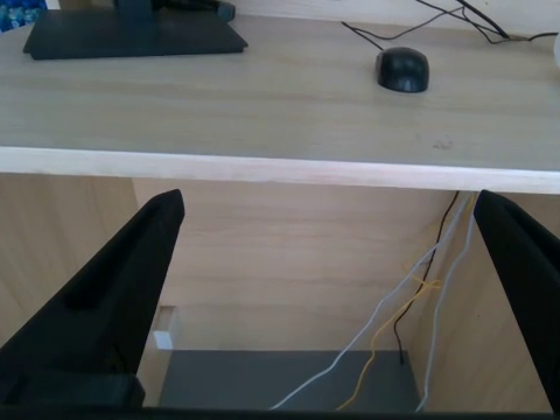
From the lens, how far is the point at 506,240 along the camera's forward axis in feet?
0.360

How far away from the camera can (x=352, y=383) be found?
1.002 metres

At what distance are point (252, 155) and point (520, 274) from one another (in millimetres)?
154

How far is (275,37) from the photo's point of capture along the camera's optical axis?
48.1 cm

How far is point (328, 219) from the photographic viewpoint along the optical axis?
2.671ft

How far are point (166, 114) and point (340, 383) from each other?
932mm

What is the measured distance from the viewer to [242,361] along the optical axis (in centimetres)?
105.4

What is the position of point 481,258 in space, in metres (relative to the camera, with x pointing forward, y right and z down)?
(0.726, 0.397, 0.096)

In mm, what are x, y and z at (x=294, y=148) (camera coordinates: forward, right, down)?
(235, 9, -37)

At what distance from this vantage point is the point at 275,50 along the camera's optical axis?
0.441 meters

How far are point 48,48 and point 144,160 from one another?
253 mm

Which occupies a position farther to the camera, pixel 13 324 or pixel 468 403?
pixel 468 403

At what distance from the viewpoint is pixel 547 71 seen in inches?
17.24

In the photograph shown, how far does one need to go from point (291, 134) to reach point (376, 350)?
0.958 meters

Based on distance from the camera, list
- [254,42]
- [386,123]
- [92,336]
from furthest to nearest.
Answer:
1. [254,42]
2. [386,123]
3. [92,336]

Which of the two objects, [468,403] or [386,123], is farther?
[468,403]

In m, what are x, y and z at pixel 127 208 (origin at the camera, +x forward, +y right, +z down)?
(0.724, -0.284, -0.002)

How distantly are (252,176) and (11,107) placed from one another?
18.4 centimetres

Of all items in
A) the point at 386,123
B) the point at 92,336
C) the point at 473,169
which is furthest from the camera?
the point at 386,123

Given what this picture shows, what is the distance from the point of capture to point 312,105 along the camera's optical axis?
1.010ft

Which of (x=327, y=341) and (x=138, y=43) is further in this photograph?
(x=327, y=341)

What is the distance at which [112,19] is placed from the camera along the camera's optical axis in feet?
1.526

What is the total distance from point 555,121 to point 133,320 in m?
0.359
